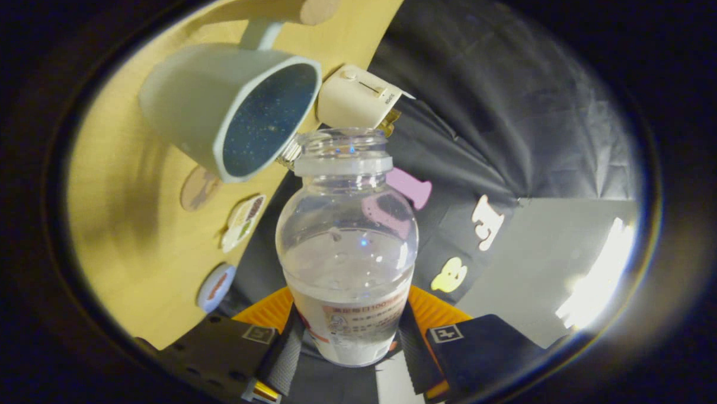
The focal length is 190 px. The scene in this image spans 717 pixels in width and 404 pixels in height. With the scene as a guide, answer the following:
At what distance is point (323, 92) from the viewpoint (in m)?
0.34

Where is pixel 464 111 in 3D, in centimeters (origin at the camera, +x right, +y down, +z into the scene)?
(52.4, -51.7, 76.0)

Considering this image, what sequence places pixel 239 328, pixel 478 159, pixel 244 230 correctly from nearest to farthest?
pixel 239 328, pixel 244 230, pixel 478 159

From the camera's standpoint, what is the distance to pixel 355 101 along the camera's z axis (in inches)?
13.73

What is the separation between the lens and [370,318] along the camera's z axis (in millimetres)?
76

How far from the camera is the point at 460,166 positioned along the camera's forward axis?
3.226 ft

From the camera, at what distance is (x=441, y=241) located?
3.155 feet

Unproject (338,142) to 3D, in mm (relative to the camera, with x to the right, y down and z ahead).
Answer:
(-8, -27, 73)

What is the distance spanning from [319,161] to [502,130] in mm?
1091

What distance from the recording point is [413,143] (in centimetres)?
89.0

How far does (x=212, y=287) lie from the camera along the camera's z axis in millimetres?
311

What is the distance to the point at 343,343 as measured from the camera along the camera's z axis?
83 millimetres

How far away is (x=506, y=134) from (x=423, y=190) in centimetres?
60.5

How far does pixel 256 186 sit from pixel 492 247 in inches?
57.11

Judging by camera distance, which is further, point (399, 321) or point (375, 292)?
point (399, 321)

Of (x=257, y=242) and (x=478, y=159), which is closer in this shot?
(x=257, y=242)

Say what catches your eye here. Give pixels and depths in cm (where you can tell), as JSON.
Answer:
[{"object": "pale cup", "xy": [227, 111]}, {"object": "bottle", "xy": [349, 250], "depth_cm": 7.2}, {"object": "wooden desk", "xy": [126, 234]}]

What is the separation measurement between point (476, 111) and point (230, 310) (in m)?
1.59
